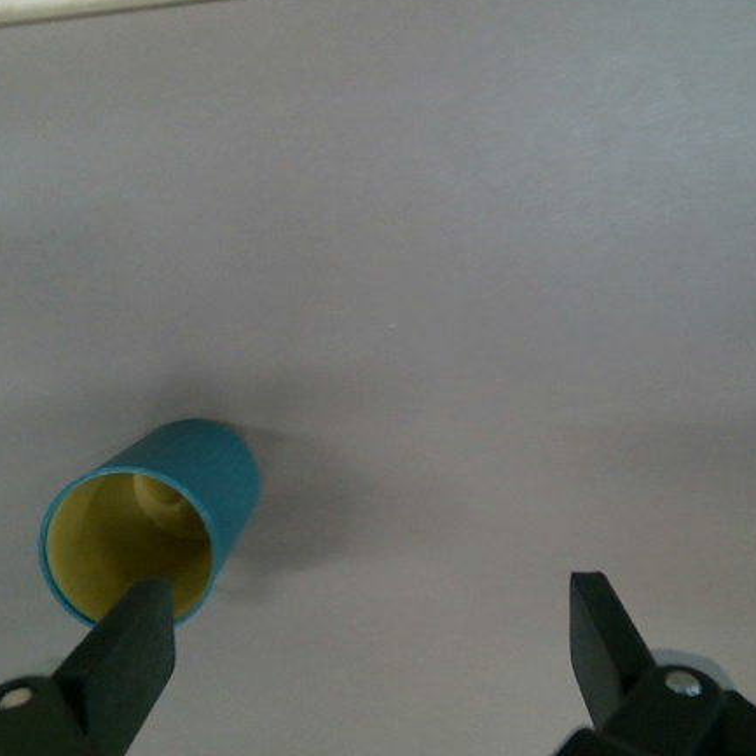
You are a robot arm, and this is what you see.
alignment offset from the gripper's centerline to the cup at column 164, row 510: 0.131 m left / 0.064 m down.
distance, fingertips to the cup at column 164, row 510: 0.262 m.
